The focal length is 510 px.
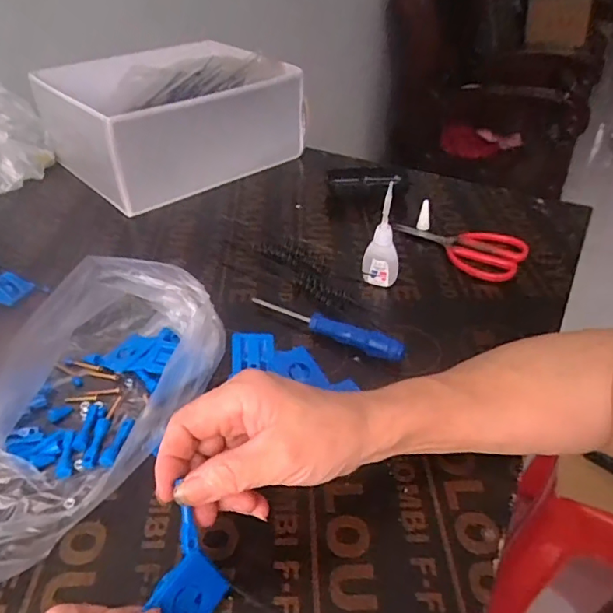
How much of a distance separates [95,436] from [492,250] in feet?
1.408

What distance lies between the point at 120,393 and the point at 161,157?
333 millimetres

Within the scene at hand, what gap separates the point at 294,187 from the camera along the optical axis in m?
0.703

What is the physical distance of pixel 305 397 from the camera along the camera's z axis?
0.289 metres

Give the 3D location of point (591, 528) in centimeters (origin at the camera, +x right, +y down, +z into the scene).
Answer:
(39.6, 30.9, 71.1)

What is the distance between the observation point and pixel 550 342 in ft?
1.185

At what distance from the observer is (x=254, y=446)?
0.896 feet

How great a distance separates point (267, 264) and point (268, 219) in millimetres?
99

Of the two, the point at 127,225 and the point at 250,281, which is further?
the point at 127,225

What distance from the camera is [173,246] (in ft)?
1.910

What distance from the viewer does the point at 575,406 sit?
1.093 ft

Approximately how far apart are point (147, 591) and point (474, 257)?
1.418 feet

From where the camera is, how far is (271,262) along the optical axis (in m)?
0.550

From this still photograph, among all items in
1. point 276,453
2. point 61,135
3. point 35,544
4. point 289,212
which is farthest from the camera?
point 61,135

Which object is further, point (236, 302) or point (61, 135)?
point (61, 135)

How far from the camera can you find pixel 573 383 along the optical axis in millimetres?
335

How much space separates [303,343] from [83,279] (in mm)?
193

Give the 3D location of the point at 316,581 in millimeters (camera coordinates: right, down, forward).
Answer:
(6, 160, 299)

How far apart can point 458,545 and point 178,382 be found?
0.743 feet

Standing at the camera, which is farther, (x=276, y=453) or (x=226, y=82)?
(x=226, y=82)

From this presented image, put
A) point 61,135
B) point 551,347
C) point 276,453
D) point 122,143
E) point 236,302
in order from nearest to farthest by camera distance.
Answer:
point 276,453 < point 551,347 < point 236,302 < point 122,143 < point 61,135

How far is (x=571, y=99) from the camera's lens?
1.776 m

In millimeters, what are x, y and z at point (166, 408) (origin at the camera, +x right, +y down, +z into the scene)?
(-105, 76, 384)
